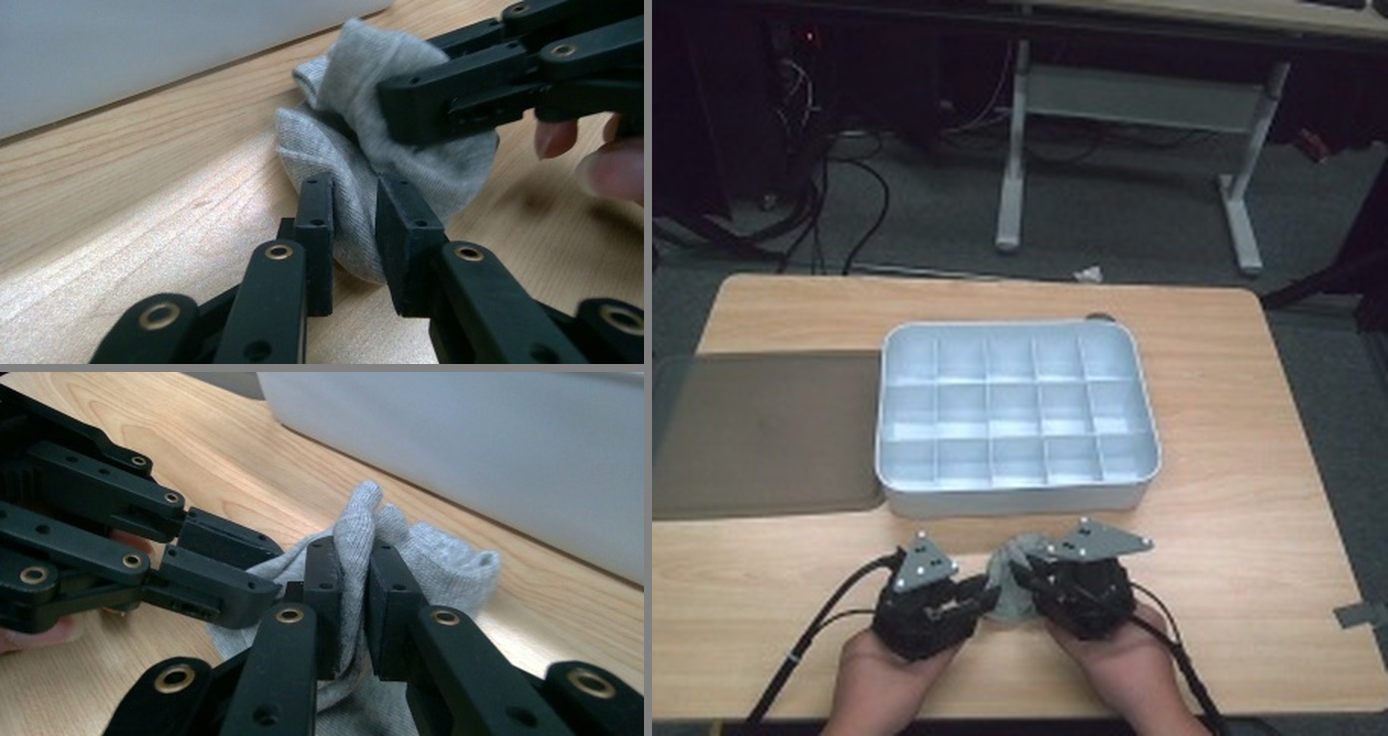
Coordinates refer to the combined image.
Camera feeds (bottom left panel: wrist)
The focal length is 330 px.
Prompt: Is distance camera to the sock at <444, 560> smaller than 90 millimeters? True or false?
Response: false

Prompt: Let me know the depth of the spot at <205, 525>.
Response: 11.7 centimeters

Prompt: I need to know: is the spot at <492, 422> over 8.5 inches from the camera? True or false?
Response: false

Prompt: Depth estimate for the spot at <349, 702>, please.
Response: 10.3 centimeters

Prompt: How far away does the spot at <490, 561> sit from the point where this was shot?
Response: 11.4 centimeters

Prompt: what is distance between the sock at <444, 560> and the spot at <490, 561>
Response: 1.5 centimeters

